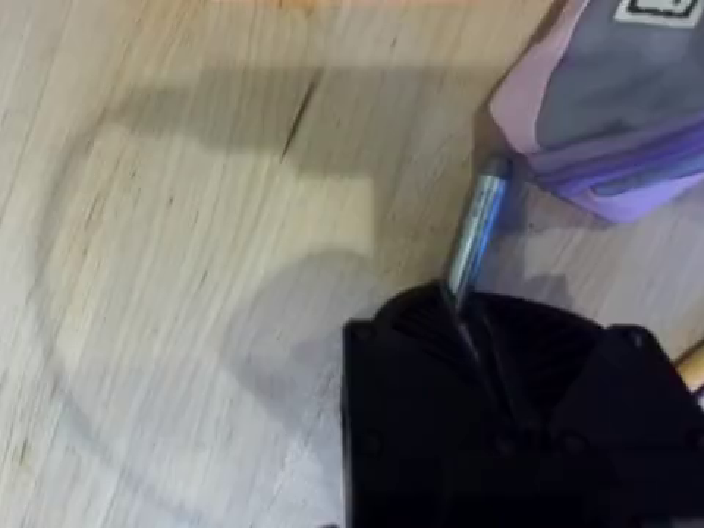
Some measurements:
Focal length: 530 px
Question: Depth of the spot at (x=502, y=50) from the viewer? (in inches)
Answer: 7.9 in.

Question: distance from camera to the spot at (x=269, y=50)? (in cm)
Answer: 19.8 cm.

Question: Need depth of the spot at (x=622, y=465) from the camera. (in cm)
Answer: 11.7 cm.

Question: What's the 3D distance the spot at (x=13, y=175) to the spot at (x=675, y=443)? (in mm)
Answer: 232 mm.

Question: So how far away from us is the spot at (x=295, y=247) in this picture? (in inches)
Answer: 8.1 in.

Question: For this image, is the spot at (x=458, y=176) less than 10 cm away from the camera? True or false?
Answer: False.

